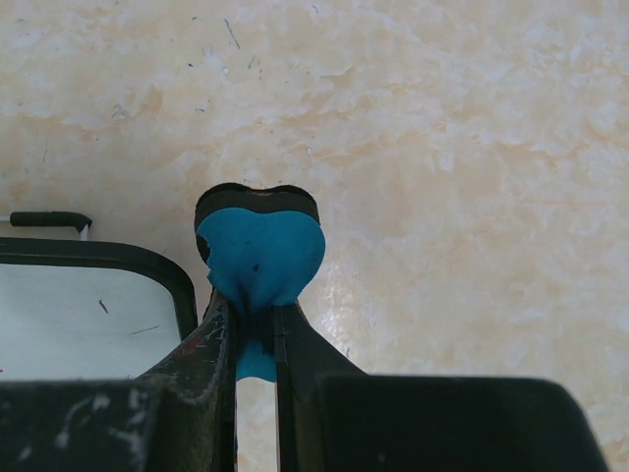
Now determine: pixel <361, 384> or pixel <502, 180>, which is farther from the camera?
Answer: I'd go with pixel <502, 180>.
Now determine: pixel <118, 62> or pixel <507, 63>, which is farther from the camera?
Answer: I'd go with pixel <507, 63>.
Now determine: pixel <616, 188> or pixel <106, 188>, which is farther from the camera?
Answer: I'd go with pixel <616, 188>.
What's the camera's distance to pixel <399, 320>, in metres?
Answer: Its depth is about 0.319 m.
From pixel <361, 384>, how far is pixel <502, 180>, in metres?
Answer: Approximately 0.339 m.
How far is pixel <616, 188> from pixel <118, 62>, in metres?
Answer: Around 0.392 m, point to point.
Pixel <399, 320> from pixel <106, 188>, distance, in metres?
Answer: I'd say 0.231 m.
